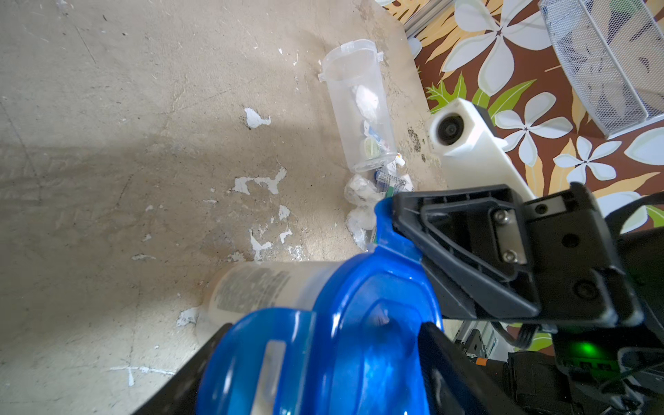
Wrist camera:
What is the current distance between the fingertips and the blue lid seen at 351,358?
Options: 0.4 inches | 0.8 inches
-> 0.8 inches
